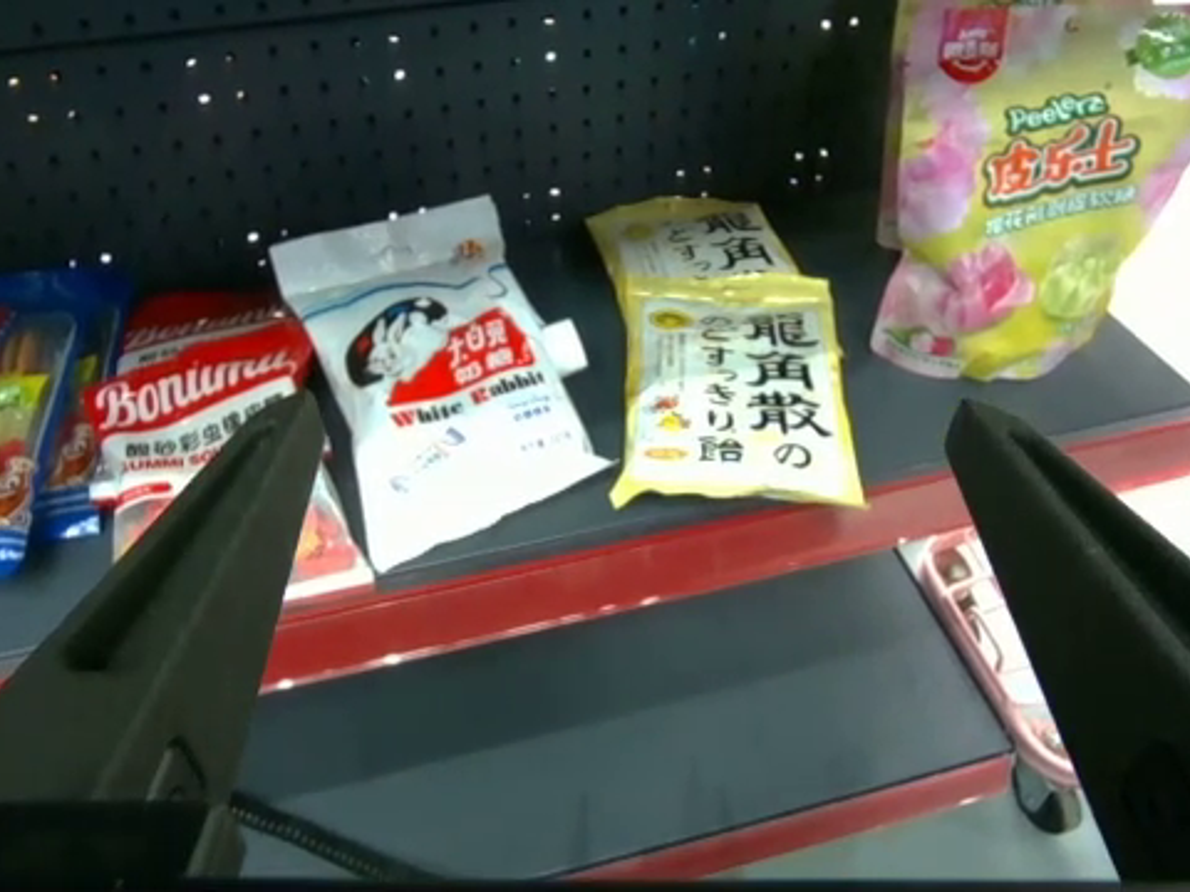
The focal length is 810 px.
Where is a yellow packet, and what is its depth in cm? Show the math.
Position in the image: (737, 434)
Edges: (627, 392), (840, 389)
Size in pixels = √((840 − 627)² + (392 − 389)²) = 213 px
Physical size ≈ 12.2 cm
Depth = focal length × physical size / size in pixels = 810 × 12.2 / 213 = 46.4 cm
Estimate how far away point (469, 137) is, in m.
0.551
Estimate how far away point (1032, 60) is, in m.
0.416
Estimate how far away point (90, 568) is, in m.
0.411
